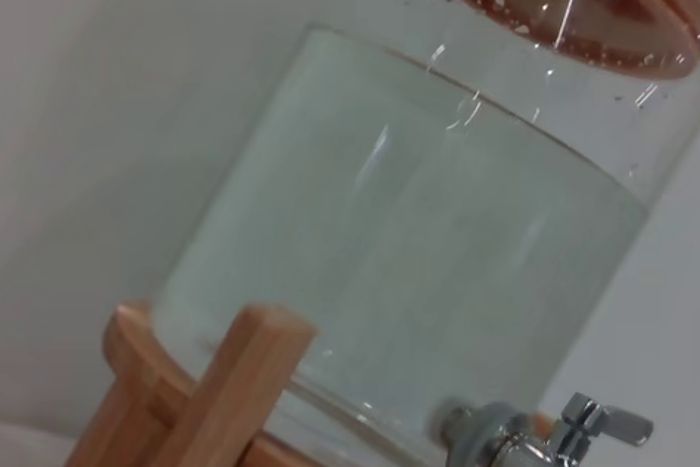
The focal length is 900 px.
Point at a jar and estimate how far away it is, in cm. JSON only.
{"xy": [473, 131], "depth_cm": 27.9}
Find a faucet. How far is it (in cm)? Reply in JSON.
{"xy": [497, 455], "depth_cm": 28.7}
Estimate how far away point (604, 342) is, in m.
0.599
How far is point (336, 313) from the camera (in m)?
0.292
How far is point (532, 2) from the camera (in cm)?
29.6
